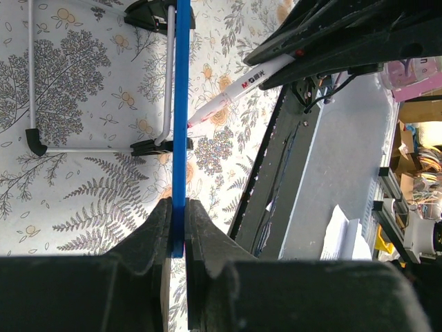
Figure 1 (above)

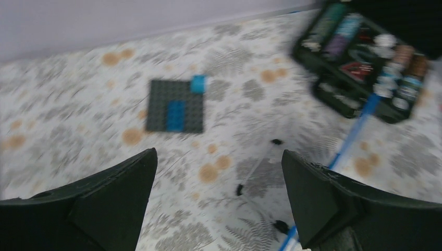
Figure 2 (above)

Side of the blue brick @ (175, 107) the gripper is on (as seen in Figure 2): right
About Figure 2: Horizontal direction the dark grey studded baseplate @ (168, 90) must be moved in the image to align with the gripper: right.
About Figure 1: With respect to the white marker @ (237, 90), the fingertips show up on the left side of the frame.
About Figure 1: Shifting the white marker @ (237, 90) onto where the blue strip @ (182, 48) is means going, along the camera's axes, 1.3 in to the left, 0.2 in up and 1.8 in back.
